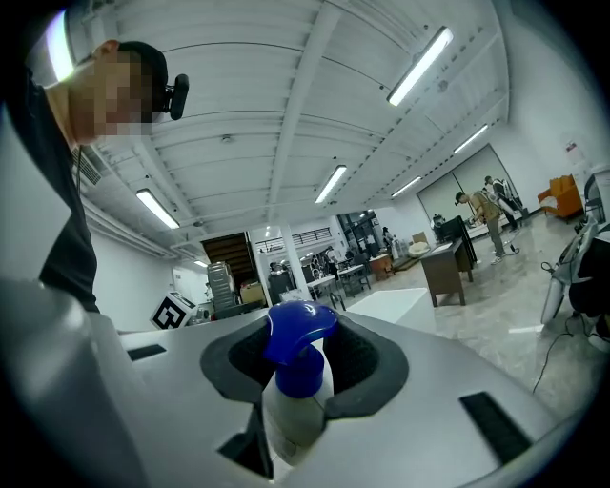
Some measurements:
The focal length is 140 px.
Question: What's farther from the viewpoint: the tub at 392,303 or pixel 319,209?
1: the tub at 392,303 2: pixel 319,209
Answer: 2: pixel 319,209

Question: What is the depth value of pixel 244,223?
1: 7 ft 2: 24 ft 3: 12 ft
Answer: 3: 12 ft

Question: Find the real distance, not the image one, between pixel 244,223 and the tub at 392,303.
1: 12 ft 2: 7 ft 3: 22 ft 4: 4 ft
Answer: 1: 12 ft

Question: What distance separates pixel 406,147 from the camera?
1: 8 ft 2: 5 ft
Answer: 1: 8 ft

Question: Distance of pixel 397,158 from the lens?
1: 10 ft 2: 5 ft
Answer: 1: 10 ft

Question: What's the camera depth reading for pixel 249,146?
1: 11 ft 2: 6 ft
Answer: 2: 6 ft

